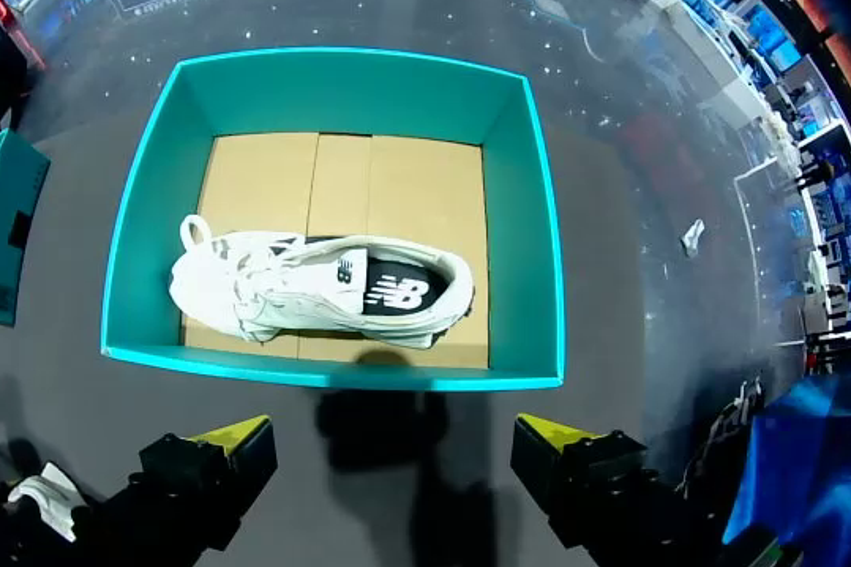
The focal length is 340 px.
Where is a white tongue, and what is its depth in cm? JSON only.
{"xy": [340, 278], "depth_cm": 25.4}
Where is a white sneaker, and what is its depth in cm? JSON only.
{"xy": [251, 285], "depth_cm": 25.9}
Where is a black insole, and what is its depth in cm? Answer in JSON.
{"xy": [398, 289], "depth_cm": 30.7}
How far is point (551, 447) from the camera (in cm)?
8.4
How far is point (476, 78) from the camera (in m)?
0.280
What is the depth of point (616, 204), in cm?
42.8
